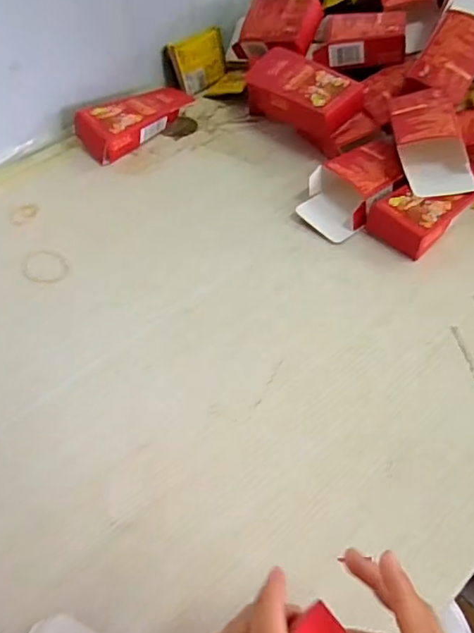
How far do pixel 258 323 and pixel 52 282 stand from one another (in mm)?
234

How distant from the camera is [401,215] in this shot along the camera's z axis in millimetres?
580

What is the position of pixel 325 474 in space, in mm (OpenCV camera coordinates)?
(72, 128, 434)

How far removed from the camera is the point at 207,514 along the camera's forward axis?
0.414m

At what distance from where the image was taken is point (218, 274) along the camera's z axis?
582 millimetres

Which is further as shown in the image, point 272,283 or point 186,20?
point 186,20

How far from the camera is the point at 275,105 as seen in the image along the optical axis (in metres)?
0.693

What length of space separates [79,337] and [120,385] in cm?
7.9

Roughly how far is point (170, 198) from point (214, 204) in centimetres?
5.6

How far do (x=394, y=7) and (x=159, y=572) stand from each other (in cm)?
75.2

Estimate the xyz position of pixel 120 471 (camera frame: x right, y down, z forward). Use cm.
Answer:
(-9.5, 12.8, 44.3)

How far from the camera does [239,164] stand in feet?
2.310

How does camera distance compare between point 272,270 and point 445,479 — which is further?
point 272,270

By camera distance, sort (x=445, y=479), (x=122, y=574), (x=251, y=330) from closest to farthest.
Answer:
(x=122, y=574), (x=445, y=479), (x=251, y=330)

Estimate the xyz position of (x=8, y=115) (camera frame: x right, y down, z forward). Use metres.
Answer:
(-0.280, -0.247, 0.691)

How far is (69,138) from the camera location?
746 millimetres

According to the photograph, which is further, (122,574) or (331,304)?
(331,304)

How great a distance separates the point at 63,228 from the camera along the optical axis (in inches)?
25.17

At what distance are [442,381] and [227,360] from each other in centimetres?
19.8

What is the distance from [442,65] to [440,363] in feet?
1.247

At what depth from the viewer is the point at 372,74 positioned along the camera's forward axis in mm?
721

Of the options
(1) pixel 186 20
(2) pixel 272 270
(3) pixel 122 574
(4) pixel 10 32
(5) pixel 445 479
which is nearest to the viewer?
(3) pixel 122 574

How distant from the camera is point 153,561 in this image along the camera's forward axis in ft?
1.290
